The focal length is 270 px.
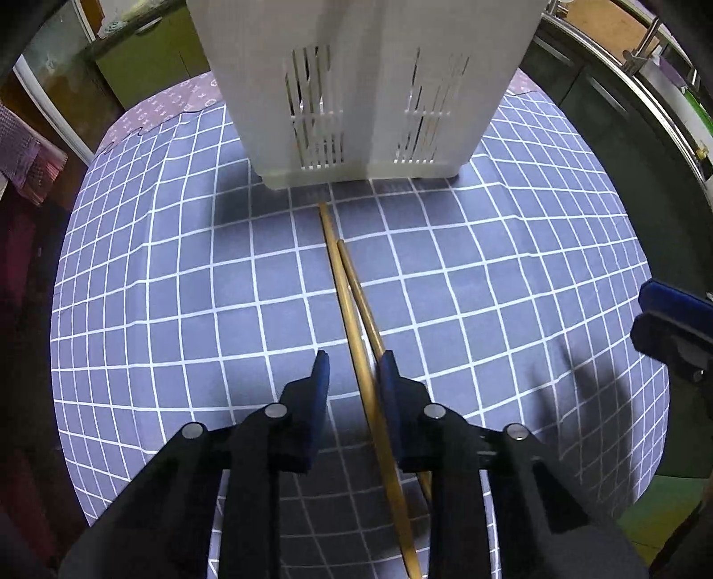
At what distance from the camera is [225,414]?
0.415ft

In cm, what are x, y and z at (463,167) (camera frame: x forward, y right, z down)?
(17.2, 7.9, -9.0)

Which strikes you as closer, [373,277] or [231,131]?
[373,277]

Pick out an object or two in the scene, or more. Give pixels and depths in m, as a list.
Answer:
- white plastic utensil holder (365, 89): 0.095 m

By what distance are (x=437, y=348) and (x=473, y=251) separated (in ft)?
0.21

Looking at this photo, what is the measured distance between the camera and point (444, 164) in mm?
154

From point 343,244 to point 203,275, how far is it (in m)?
0.09

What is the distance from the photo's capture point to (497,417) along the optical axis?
0.420 ft

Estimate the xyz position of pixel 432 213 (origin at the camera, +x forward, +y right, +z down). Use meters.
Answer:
(0.161, 0.049, -0.050)

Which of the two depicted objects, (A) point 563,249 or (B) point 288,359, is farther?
(A) point 563,249

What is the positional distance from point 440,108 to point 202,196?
6.33 inches

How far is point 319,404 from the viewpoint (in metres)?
0.09

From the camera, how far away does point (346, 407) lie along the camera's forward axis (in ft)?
0.43

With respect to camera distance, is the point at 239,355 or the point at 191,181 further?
the point at 191,181

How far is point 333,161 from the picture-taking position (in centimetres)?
14.4

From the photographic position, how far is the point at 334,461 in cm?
12.2

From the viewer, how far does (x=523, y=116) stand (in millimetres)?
203

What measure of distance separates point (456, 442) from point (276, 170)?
0.16 m
